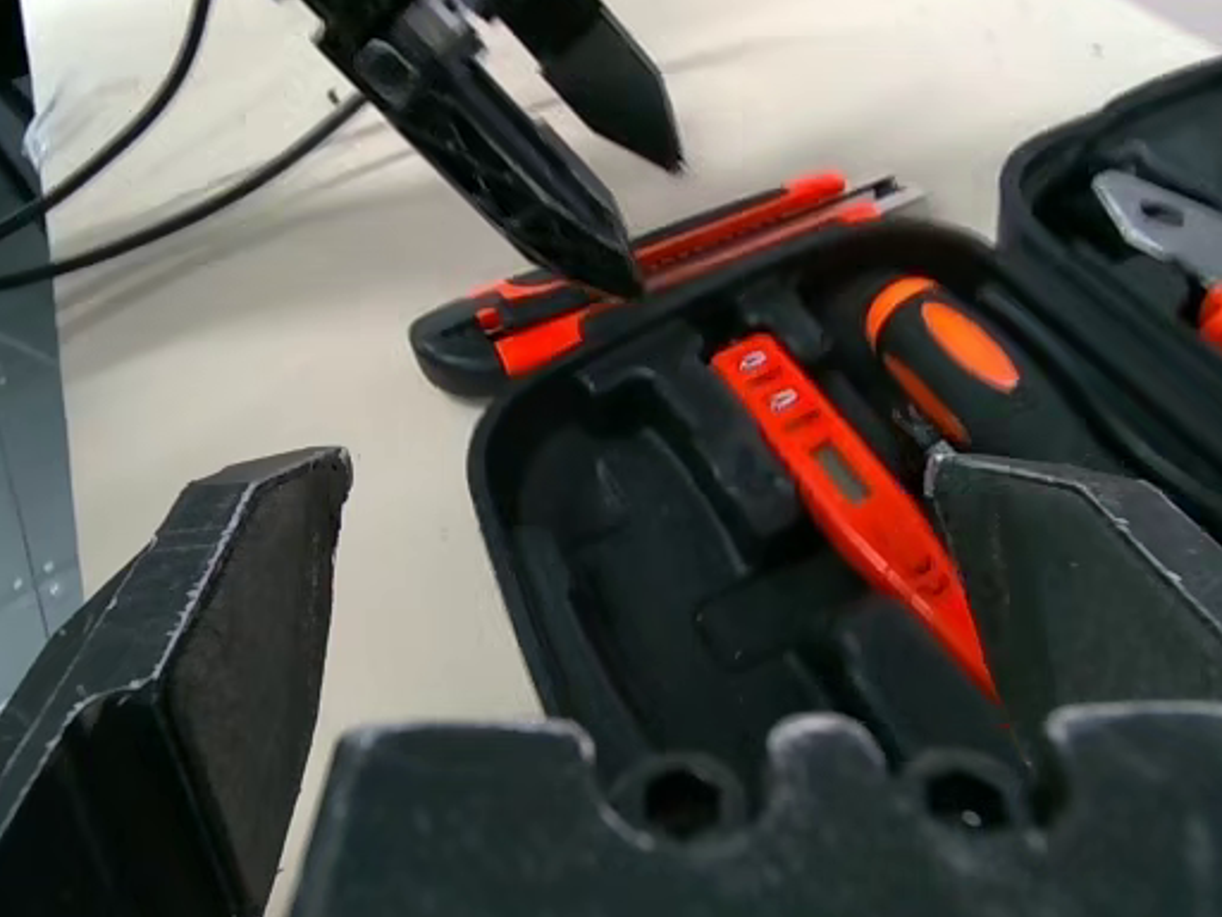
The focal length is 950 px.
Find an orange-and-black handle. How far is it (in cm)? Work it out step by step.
Position in the image: (858, 502)
Edges: (831, 545), (900, 486)
Size in pixels = √((900 − 831)² + (545 − 486)²) = 91 px
Real size ≈ 1.9 cm
Distance from the camera = focal length × real size / size in pixels = 950 × 1.9 / 91 = 19.8 cm
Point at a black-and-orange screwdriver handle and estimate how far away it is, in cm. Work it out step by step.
Position in the image: (979, 390)
Edges: (940, 429), (1018, 351)
Size in pixels = √((1018 − 940)² + (429 − 351)²) = 110 px
Real size ≈ 2.5 cm
Distance from the camera = focal length × real size / size in pixels = 950 × 2.5 / 110 = 21.6 cm
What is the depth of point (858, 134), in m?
0.30
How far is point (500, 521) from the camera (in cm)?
20.6
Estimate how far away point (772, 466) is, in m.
0.21
